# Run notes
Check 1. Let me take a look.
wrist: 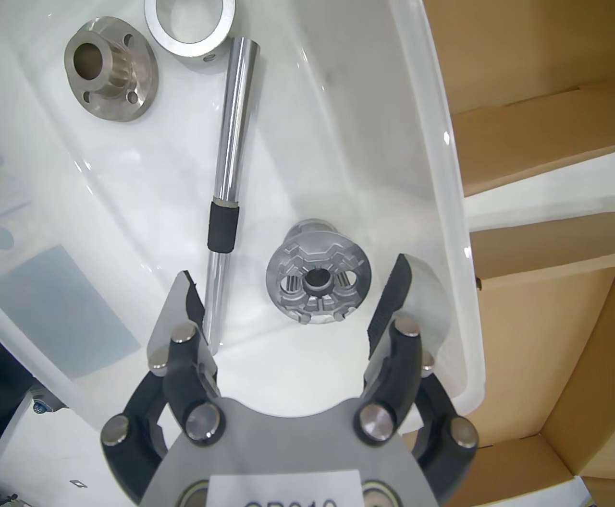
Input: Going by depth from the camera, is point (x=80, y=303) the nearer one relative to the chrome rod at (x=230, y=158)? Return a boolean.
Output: False
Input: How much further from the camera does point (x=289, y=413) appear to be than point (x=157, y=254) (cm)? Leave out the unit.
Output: 7.7
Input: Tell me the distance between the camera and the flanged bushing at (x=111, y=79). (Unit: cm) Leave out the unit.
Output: 12.2
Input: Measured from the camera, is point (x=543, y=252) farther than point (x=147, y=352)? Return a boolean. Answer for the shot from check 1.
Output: True
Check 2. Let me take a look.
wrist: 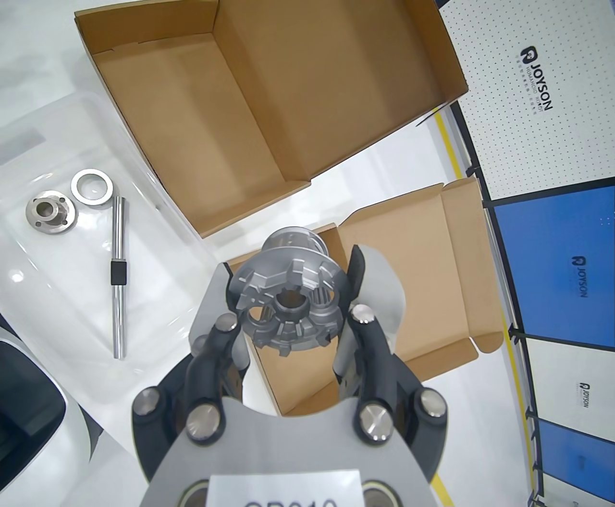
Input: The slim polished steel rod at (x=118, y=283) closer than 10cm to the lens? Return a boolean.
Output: False
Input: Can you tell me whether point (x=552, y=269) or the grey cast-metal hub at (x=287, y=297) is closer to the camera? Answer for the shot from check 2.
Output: grey cast-metal hub at (x=287, y=297)
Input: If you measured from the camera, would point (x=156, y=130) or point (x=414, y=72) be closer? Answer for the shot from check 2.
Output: point (x=414, y=72)
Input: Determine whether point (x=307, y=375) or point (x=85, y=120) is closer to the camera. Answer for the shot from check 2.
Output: point (x=85, y=120)
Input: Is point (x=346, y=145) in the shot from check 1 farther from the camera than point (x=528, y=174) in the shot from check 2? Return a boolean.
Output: False
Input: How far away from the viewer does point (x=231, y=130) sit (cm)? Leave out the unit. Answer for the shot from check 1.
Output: 14.2
